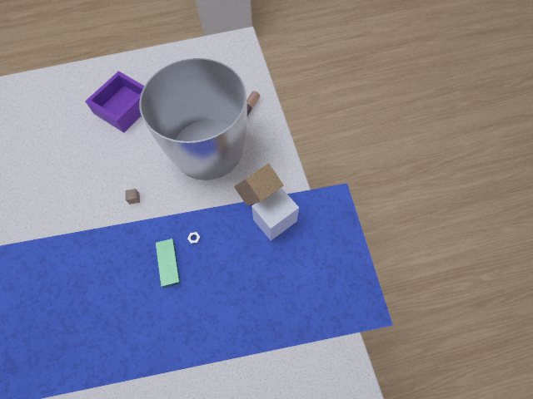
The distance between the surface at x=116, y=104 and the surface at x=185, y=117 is 169 millimeters.
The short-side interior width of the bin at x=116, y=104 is 73 millimeters.
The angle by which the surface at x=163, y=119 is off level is 83 degrees.
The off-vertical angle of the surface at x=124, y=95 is 90 degrees.
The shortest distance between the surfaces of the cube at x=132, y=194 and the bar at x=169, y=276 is 97 millimeters.
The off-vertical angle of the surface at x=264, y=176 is 65 degrees.
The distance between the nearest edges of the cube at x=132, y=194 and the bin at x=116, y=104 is 149 millimeters.
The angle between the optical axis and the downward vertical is 25 degrees.
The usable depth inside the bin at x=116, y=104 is 33 millimeters.
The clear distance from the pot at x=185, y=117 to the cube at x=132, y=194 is 84 millimeters.
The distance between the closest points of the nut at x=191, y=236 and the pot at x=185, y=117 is 109 millimeters.
